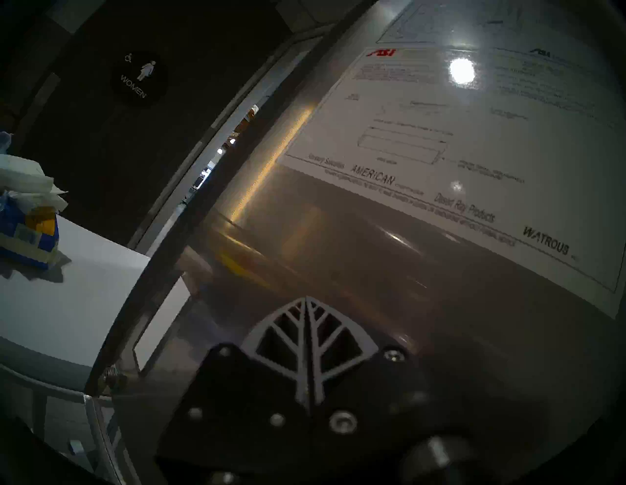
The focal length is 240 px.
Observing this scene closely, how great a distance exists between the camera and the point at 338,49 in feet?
0.59

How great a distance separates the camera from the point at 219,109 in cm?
134.8

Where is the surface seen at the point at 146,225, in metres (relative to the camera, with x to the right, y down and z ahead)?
(-0.977, -0.091, 1.350)

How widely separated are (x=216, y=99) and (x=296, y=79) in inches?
55.86

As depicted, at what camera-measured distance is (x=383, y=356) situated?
74 mm

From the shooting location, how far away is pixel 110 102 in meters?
0.96

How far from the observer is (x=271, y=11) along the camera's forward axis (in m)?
1.24

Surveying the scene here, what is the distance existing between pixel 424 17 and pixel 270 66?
162.0cm

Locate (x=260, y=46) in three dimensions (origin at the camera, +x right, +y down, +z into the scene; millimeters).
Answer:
(-297, -1202, 1318)

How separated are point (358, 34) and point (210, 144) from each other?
146.2 cm

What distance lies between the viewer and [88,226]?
1135mm

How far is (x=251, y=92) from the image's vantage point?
1435mm

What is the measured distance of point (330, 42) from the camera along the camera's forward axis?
18.9 centimetres

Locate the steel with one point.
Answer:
(338,220)

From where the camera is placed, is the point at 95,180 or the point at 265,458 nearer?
the point at 265,458

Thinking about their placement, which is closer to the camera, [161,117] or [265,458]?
[265,458]

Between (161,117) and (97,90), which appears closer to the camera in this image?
(97,90)

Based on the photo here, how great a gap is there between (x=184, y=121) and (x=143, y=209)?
0.56 meters
